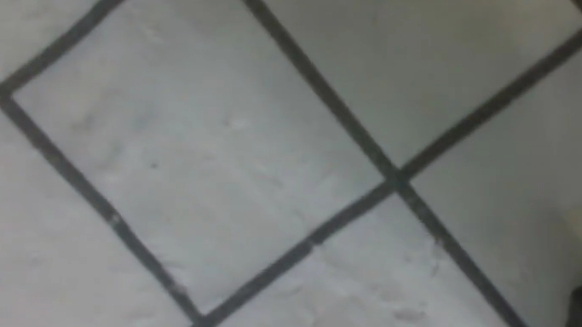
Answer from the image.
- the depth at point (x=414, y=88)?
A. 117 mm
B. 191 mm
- A
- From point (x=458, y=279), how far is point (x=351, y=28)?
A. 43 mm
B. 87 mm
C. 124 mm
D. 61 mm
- A
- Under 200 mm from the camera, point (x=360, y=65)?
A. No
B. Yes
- B
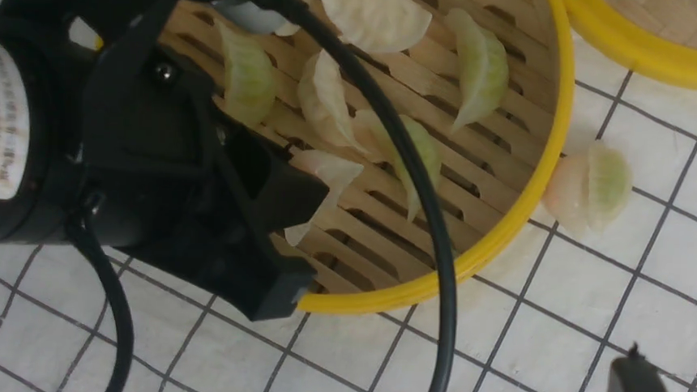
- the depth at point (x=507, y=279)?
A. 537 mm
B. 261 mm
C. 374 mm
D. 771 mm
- C
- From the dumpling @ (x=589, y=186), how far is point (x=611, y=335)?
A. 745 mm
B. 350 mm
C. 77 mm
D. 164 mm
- C
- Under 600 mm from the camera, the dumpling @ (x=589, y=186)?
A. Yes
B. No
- A
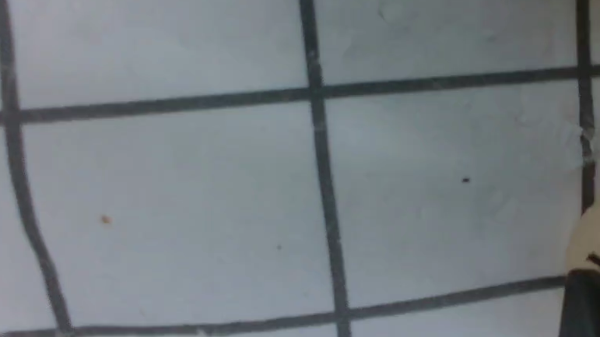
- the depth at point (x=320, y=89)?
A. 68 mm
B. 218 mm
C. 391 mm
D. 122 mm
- D
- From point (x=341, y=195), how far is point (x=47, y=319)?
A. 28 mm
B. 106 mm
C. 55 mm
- C
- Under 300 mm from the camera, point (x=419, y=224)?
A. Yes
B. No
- A
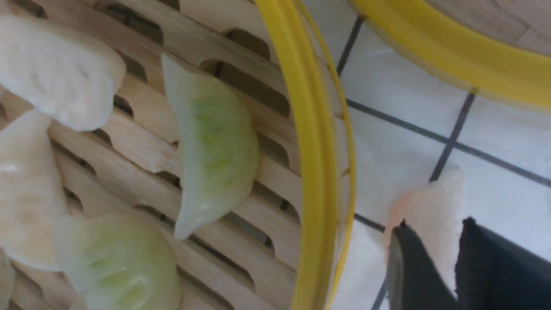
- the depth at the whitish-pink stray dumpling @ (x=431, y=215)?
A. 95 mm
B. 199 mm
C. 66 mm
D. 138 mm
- D
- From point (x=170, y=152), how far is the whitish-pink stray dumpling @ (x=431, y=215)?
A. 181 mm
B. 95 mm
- B
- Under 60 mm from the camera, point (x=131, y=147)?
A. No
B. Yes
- A
